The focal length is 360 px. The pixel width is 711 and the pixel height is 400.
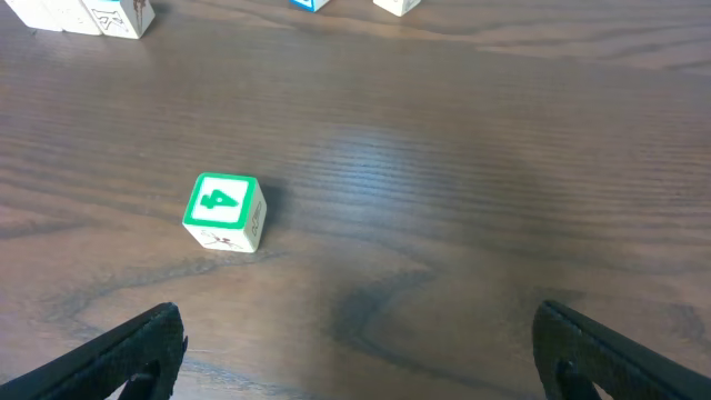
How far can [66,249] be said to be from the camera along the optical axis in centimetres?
19.0

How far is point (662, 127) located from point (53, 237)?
38.1 centimetres

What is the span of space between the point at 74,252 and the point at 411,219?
0.182 m

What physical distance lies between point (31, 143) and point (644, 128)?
15.62 inches

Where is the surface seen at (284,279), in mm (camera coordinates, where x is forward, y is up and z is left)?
(186, -42, 35)

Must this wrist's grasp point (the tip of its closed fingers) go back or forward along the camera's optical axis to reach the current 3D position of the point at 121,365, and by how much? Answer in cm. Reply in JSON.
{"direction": "back", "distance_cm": 2.2}

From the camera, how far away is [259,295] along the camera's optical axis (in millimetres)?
182

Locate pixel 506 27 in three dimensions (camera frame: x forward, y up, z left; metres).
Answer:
(0.287, 0.137, -0.124)

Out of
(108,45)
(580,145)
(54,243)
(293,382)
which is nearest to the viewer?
(293,382)

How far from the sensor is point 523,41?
280 mm

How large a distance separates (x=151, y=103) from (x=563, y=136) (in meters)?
0.274

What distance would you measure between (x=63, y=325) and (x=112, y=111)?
0.135 metres

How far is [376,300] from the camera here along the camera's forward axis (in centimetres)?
18.2

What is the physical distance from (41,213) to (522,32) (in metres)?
0.350

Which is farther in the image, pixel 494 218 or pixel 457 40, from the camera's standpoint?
pixel 457 40

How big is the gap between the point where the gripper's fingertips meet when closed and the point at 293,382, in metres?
0.089

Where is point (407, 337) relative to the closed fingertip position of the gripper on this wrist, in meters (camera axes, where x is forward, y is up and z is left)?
(0.079, -0.032, -0.027)

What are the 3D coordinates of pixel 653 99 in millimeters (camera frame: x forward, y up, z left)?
(254, 70, -215)

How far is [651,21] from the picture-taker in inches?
11.68

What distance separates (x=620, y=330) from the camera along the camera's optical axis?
17.8cm

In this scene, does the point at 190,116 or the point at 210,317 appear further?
the point at 190,116

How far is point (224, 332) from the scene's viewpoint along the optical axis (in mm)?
173

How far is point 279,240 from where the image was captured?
0.196 metres

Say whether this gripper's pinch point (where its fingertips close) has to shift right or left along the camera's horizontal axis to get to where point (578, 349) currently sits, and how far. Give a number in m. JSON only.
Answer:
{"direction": "right", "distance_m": 0.047}

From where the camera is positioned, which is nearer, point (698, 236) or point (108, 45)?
point (698, 236)

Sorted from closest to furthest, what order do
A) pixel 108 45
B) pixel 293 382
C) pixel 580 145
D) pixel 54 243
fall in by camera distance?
pixel 293 382 → pixel 54 243 → pixel 580 145 → pixel 108 45

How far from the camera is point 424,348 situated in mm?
172
